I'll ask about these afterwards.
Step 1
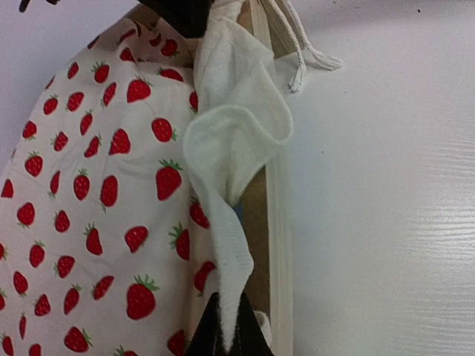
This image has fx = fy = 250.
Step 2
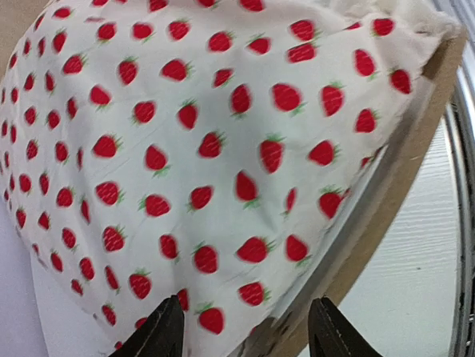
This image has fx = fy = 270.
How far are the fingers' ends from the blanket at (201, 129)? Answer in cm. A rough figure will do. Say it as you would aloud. Twelve centimetres.
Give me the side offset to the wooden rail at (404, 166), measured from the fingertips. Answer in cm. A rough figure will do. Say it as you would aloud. Nine centimetres right.
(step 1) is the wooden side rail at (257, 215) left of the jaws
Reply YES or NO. NO.
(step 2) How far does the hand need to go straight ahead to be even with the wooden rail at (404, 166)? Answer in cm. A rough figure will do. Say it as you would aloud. Seven centimetres.
